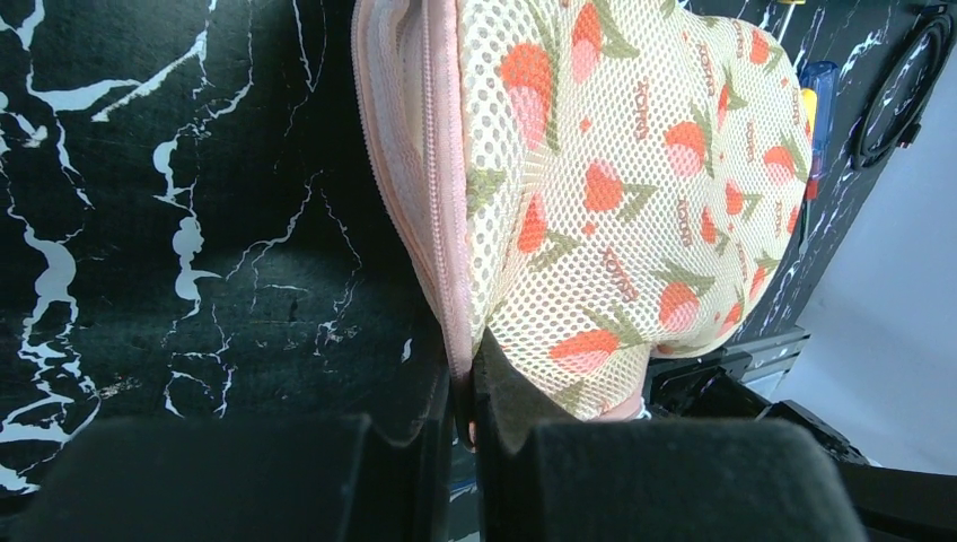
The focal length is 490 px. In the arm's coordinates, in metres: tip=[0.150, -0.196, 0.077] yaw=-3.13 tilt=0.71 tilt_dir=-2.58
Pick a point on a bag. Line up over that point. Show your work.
Bag: at (586, 127)
Going straight down, the gripper lands at: (368, 254)
Offset right in the image ≈ 0.065 m
Offset up in the image ≈ 0.049 m
Image right, in the arm's axes = (cos(yaw), sin(yaw)) = (cos(-3.13), sin(-3.13)) = (-1.000, -0.012)
Image up, in the arm's axes = (-sin(yaw), cos(yaw)) = (0.012, -1.000)
Move = offset right × image right + offset up × image up = 0.065 × (-1.000, -0.012) + 0.049 × (0.012, -1.000) = (-0.064, -0.050) m
New position = tip + move = (0.150, -0.196) + (-0.064, -0.050) = (0.086, -0.246) m
Distance to move = √((-0.064)² + (-0.050)²) = 0.081 m
Lined up to begin with (within 0.02 m)? 0.081 ≥ 0.02, so no
